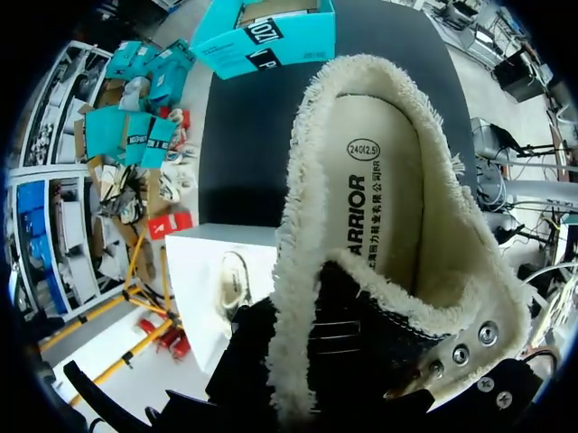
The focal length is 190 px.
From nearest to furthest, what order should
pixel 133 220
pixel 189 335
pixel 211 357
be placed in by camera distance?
pixel 189 335, pixel 211 357, pixel 133 220

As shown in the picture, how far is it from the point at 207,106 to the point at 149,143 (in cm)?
88.7

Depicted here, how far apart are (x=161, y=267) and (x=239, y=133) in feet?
5.643

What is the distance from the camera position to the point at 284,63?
1.097ft

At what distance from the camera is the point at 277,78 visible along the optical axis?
0.352 meters

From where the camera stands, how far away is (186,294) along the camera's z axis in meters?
0.341

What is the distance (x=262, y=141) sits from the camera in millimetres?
380

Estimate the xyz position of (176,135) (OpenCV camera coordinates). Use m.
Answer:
(-0.854, -0.625, 1.090)

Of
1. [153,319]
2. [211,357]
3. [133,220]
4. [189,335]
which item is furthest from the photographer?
[153,319]

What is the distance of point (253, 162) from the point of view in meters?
0.390

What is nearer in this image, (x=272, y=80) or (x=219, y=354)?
(x=272, y=80)

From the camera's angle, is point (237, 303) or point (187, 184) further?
point (187, 184)

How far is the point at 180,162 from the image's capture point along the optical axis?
1181mm

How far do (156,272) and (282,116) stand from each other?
75.48 inches

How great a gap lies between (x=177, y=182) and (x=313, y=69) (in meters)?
1.268

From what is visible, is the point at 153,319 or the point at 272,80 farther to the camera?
the point at 153,319

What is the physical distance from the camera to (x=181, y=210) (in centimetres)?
127.0

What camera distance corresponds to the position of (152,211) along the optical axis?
1289 millimetres

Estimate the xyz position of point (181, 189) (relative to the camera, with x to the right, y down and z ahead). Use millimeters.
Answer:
(-842, -237, 1228)

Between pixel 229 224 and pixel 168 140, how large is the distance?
1.098 metres

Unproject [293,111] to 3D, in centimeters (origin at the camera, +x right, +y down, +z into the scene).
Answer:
(-0.3, -23.6, 36.0)

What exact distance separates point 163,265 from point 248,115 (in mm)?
1581

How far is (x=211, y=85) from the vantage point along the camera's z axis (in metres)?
0.380
